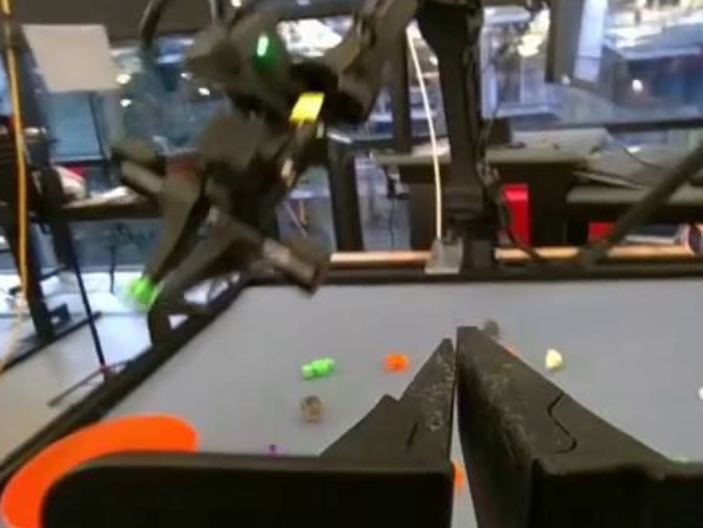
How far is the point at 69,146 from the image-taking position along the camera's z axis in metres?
3.64

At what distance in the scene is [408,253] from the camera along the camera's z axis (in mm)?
886

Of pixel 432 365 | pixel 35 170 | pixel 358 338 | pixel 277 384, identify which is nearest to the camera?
pixel 432 365

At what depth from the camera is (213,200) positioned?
1.273 feet

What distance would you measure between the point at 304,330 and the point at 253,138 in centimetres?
32.4

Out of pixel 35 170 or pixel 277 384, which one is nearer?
pixel 277 384

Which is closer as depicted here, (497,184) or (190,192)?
(190,192)

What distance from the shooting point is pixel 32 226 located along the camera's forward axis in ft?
8.24

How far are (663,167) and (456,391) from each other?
118.1 cm

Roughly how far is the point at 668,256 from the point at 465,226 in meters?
0.31

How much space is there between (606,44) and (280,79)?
131.68 inches

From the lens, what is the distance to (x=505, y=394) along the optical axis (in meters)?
0.07

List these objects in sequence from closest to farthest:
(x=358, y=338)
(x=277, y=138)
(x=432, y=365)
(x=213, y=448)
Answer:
(x=432, y=365), (x=277, y=138), (x=213, y=448), (x=358, y=338)

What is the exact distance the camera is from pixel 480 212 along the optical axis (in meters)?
0.72

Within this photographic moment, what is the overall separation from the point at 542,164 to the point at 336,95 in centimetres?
72.3

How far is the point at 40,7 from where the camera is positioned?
3.32 m

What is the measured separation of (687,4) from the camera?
291.9 centimetres

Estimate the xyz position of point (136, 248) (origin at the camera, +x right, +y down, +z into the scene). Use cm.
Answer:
(-158.3, -11.2, 396.3)

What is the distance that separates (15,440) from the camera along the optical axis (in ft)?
6.73

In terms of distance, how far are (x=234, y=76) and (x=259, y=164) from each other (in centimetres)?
7.7

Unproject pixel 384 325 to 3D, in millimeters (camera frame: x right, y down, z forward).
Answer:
(42, 76, 642)

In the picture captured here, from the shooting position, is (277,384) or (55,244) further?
(55,244)

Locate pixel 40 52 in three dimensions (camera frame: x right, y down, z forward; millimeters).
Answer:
(-1840, -1260, 3207)
